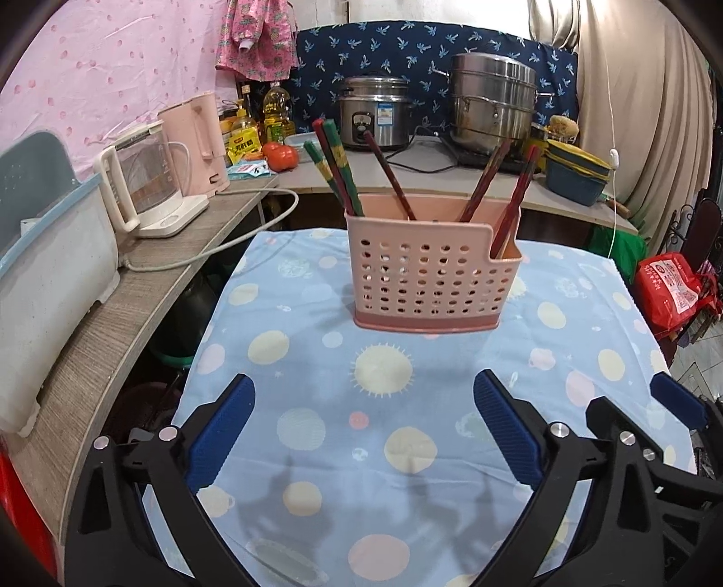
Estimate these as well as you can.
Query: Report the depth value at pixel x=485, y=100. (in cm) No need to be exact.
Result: approx. 58 centimetres
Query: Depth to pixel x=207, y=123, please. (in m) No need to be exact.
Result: approx. 0.42 metres
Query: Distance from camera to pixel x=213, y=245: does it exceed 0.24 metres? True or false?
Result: true
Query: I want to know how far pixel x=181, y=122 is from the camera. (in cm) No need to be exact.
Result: approx. 41 centimetres
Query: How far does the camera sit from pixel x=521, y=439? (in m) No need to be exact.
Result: approx. 0.07 metres
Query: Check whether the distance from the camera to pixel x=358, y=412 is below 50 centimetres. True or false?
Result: true
